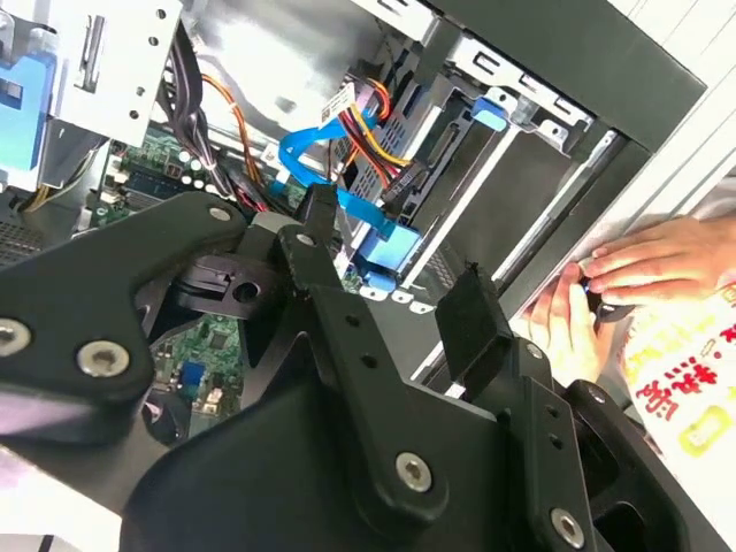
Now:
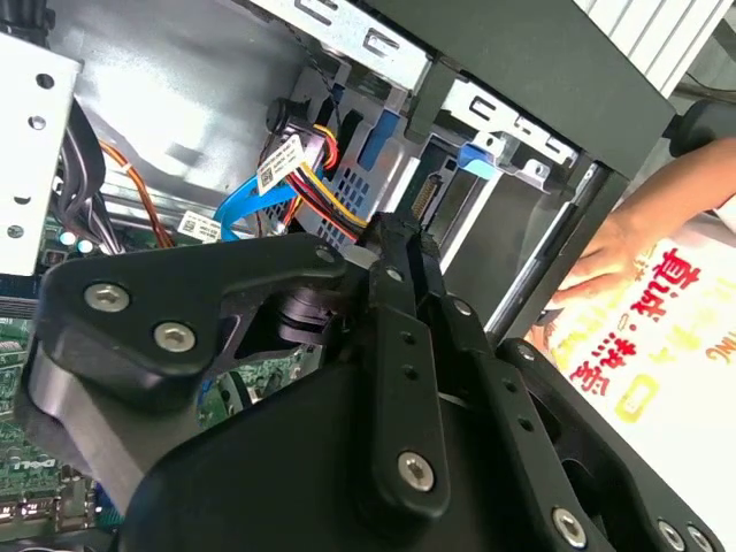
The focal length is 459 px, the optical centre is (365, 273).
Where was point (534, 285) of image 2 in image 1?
[543, 241]
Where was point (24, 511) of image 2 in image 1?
hidden
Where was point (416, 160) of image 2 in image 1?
[438, 109]
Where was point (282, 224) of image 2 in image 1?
[342, 163]
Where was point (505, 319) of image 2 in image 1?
[514, 269]
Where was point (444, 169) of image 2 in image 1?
[461, 119]
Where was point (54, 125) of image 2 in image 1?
[163, 45]
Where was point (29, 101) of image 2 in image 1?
[149, 26]
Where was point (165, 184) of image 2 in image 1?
[263, 126]
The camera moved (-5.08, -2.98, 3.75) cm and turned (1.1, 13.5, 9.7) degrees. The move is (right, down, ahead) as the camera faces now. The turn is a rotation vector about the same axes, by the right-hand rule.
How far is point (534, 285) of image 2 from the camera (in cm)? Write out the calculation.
Same point in image 1: (543, 241)
Lens distortion: small
Corrected for the turn = (543, 241) rotated by (-1.1, -13.5, -9.7) degrees = (421, 232)
Disparity in x = 421 - 534 = -113 px
Pixels from centre = 421 - 365 = 56 px
Depth = (focal length * move right - pixels from centre * move ahead) / disparity = (459 * (-5.08) - 56 * 3.75) / (-113) = (-2331.72 - 210) / (-113) = -2541.72 / (-113) = 22.5 cm
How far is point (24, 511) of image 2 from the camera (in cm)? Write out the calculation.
Same point in image 1: hidden, so can't triangulate
Depth ~ 32.9 cm
